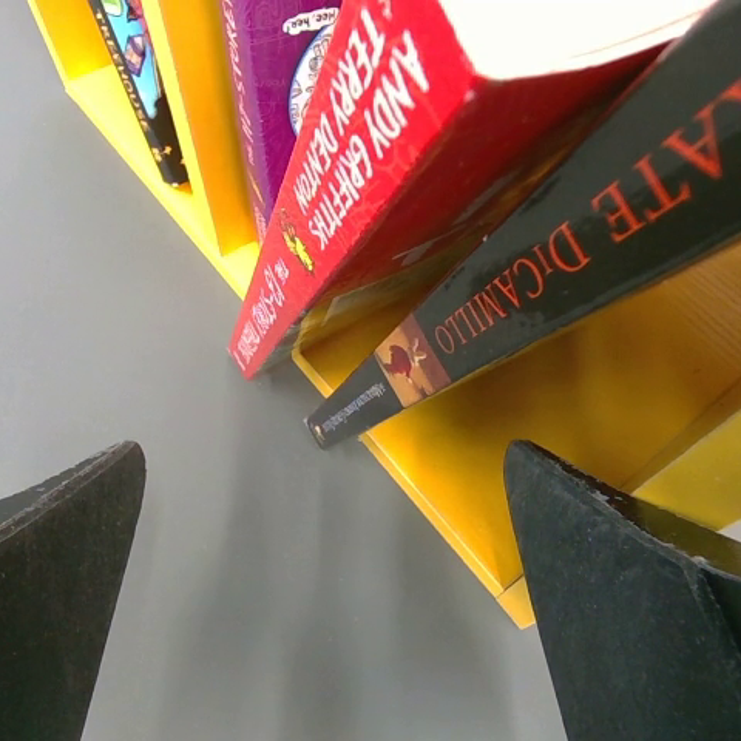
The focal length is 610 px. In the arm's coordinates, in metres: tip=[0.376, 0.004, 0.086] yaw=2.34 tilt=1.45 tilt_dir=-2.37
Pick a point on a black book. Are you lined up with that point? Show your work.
Black book: pixel (615, 227)
Where the gripper would land, going straight down: (328, 545)
Offset right in the image ≈ 0.034 m
Offset up in the image ≈ -0.014 m, ignoring height (the point only appears above the landing spot because of the viewpoint)
Image right, in the arm's axes = (cos(yaw), sin(yaw)) = (cos(2.34), sin(2.34)) = (-0.696, 0.718)
Image up, in the arm's axes = (-sin(yaw), cos(yaw)) = (-0.718, -0.696)
Move = offset right * image right + offset up * image up = 0.034 * (-0.696, 0.718) + (-0.014) * (-0.718, -0.696) = (-0.014, 0.034) m
Target = tip + move = (0.376, 0.004) + (-0.014, 0.034) = (0.362, 0.038) m
Length of the move = sqrt((-0.014)^2 + 0.034^2) = 0.037 m
Lined up (within 0.02 m)? 0.037 >= 0.02, so no
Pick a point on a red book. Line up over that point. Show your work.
Red book: pixel (448, 104)
Where the gripper would land, going straight down: (328, 545)
Offset right in the image ≈ 0.014 m
Offset up in the image ≈ -0.010 m, ignoring height (the point only appears above the landing spot because of the viewpoint)
Image right, in the arm's axes = (cos(yaw), sin(yaw)) = (cos(2.34), sin(2.34)) = (-0.696, 0.718)
Image up, in the arm's axes = (-sin(yaw), cos(yaw)) = (-0.718, -0.696)
Move = offset right * image right + offset up * image up = 0.014 * (-0.696, 0.718) + (-0.010) * (-0.718, -0.696) = (-0.003, 0.017) m
Target = tip + move = (0.376, 0.004) + (-0.003, 0.017) = (0.373, 0.021) m
Length of the move = sqrt((-0.003)^2 + 0.017^2) = 0.017 m
Lined up before moving (within 0.02 m)? 0.017 < 0.02, so yes
